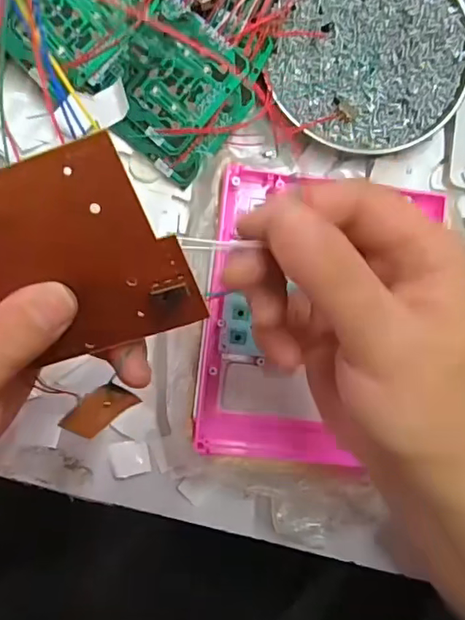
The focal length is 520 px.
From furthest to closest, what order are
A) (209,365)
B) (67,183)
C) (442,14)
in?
(442,14), (209,365), (67,183)

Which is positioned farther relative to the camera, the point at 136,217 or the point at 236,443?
the point at 236,443

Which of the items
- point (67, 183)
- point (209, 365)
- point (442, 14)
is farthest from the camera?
point (442, 14)

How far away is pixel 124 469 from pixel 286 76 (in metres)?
0.27

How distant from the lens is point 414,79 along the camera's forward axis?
33.7cm

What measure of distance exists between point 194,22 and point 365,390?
244 mm

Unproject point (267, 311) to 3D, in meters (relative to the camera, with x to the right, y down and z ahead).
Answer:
(0.013, 0.001, 0.192)

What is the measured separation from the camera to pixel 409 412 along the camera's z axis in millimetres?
173

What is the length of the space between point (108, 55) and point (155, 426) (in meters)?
0.23

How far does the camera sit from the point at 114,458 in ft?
1.06

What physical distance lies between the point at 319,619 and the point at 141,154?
317 millimetres

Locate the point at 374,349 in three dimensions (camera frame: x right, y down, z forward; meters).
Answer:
(0.044, 0.012, 0.165)

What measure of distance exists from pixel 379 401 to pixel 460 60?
0.27 metres

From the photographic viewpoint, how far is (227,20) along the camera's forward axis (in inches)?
11.94

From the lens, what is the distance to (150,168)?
0.32m

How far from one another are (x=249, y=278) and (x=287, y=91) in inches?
7.95

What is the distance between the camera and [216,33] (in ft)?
0.99

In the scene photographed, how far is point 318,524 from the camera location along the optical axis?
0.999 feet

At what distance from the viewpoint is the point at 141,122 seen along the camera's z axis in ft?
1.03

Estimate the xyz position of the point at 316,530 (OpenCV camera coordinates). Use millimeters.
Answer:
(48, 126, 304)

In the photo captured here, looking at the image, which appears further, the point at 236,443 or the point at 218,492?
the point at 218,492

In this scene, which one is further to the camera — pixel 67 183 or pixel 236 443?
pixel 236 443

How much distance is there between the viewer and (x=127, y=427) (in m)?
0.33
